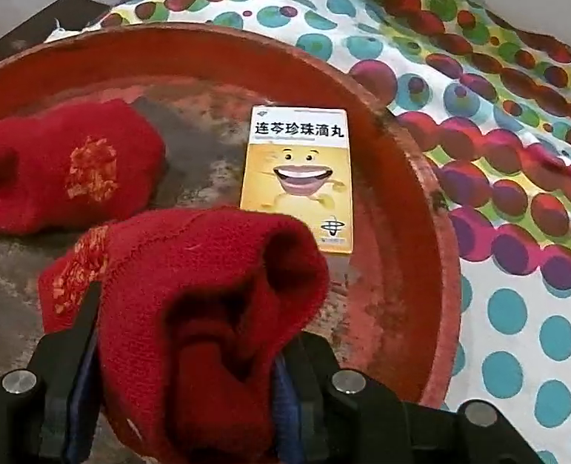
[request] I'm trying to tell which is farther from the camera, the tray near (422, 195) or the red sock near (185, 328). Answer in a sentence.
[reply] The tray is further away.
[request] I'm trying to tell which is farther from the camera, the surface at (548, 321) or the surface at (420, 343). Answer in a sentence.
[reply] The surface at (548, 321) is further away.
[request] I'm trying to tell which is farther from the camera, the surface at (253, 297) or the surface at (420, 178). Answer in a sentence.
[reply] The surface at (420, 178) is further away.
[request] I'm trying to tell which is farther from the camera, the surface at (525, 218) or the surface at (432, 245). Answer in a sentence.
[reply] The surface at (525, 218) is further away.
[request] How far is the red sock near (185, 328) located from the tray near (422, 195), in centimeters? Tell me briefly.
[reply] About 14.4 cm.
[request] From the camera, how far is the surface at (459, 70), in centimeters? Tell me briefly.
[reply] Looks like 30.6 cm.
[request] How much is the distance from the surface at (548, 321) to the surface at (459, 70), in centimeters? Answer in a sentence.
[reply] It comes to 18.9 cm.
